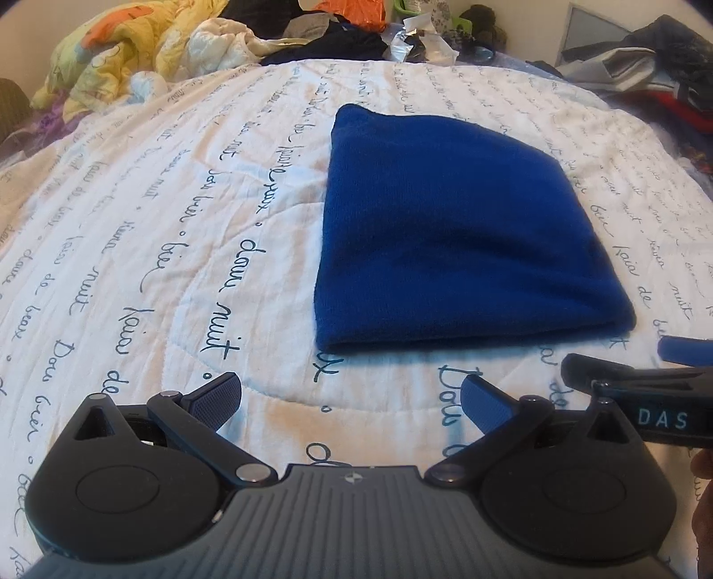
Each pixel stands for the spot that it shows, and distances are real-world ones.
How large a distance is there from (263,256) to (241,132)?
0.222 m

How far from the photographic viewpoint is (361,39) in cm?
62.6

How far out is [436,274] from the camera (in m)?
0.180

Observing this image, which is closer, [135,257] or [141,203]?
[135,257]

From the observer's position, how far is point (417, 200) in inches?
7.86

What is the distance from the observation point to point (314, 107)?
0.389 meters

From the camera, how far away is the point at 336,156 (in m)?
0.239

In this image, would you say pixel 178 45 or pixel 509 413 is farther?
pixel 178 45

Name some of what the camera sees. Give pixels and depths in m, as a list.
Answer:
- white quilt (178, 232): 0.233 m

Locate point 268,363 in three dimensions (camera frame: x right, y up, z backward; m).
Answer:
(-0.043, -0.034, -0.168)

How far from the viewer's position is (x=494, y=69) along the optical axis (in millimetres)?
590

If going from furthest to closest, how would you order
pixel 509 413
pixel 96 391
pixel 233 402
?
pixel 96 391 > pixel 233 402 > pixel 509 413

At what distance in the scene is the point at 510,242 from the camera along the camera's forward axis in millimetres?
187

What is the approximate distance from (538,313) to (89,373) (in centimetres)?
27.5

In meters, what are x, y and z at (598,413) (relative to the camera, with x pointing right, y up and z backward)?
(0.072, -0.033, -0.072)

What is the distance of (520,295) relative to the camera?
0.173m

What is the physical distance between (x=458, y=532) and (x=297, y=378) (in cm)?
12.8

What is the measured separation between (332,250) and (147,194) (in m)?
0.220
